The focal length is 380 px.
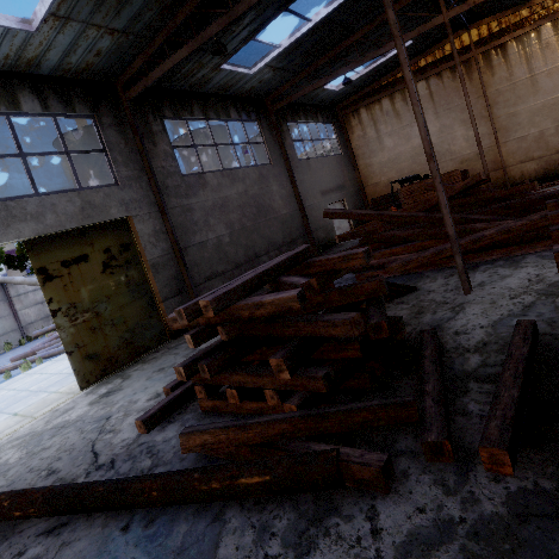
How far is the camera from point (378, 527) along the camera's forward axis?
3313 millimetres

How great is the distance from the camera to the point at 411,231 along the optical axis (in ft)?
37.2

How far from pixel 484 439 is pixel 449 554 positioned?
3.27 ft

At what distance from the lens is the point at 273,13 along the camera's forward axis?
35.4ft

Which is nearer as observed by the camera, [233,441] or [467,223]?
[233,441]

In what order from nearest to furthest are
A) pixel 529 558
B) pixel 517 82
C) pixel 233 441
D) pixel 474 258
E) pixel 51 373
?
1. pixel 529 558
2. pixel 233 441
3. pixel 474 258
4. pixel 51 373
5. pixel 517 82

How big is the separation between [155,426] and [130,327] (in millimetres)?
4998

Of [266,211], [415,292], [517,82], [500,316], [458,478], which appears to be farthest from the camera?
[517,82]

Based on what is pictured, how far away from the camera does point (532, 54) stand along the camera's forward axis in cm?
1785

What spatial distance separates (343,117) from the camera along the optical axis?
23678 millimetres

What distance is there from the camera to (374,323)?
5.17 meters

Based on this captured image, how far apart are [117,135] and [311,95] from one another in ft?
40.1

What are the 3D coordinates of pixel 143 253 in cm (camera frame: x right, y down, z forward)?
(-401, -82, 1117)

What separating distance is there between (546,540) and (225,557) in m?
2.49

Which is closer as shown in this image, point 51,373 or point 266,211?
point 51,373

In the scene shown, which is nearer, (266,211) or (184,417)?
(184,417)

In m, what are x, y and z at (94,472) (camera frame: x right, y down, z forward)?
(-2.62, 2.69, 5.61)

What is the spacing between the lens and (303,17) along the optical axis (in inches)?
464

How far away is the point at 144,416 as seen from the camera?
634 centimetres

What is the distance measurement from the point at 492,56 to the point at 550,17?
2596 mm

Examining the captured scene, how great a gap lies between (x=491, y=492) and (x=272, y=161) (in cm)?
1565

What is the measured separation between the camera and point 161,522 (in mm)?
4196

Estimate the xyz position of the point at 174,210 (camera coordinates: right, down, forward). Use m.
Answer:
(-3.42, -2.29, 12.21)
